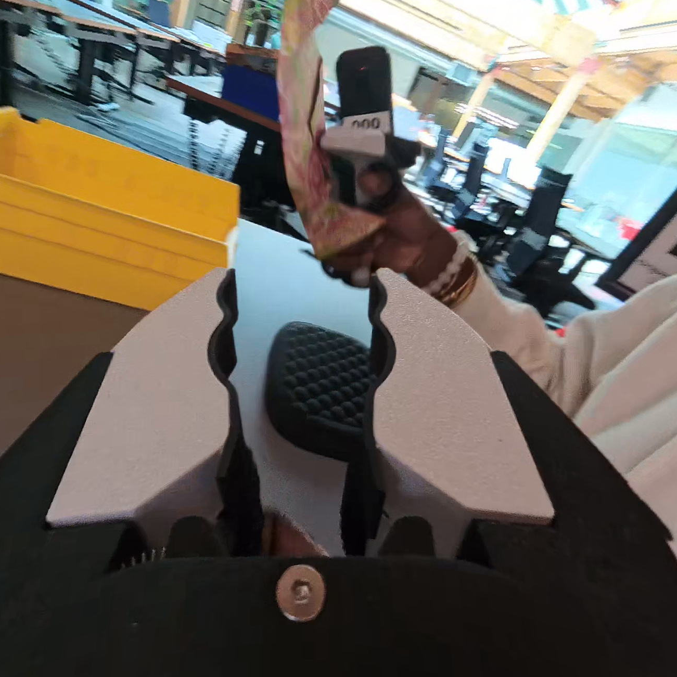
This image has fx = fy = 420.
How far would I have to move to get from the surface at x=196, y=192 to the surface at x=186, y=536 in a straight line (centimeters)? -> approx 55.1 centimeters
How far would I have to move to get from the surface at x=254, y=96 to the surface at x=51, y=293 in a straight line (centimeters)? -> approx 155.9 centimeters
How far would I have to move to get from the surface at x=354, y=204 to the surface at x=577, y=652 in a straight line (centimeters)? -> approx 27.0 centimeters
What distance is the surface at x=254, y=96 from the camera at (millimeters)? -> Approximately 1606 millimeters.
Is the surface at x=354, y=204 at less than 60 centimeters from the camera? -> Yes.
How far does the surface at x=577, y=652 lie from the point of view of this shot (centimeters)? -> Estimated at 5.0 centimeters.
